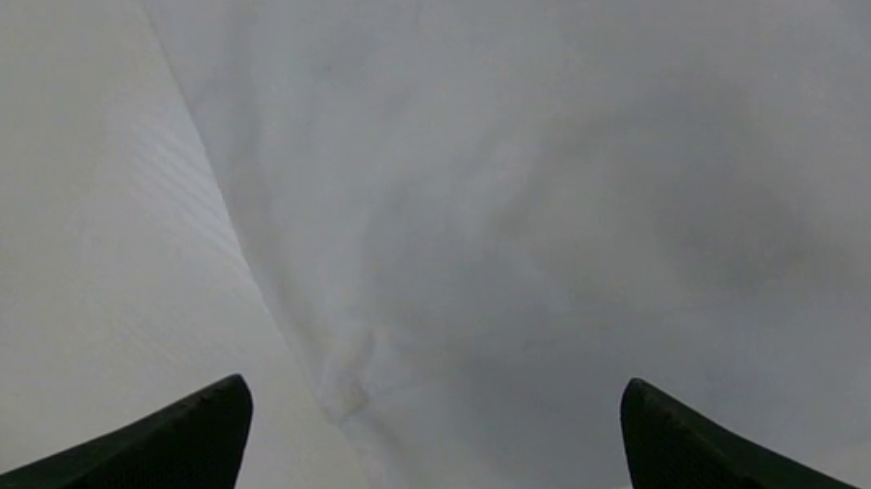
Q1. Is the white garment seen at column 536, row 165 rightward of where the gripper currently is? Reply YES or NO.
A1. YES

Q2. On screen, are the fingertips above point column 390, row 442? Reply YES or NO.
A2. YES.

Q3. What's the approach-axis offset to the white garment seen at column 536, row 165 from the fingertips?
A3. It's 10 centimeters.

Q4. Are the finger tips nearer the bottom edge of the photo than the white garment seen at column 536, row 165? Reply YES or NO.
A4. YES.

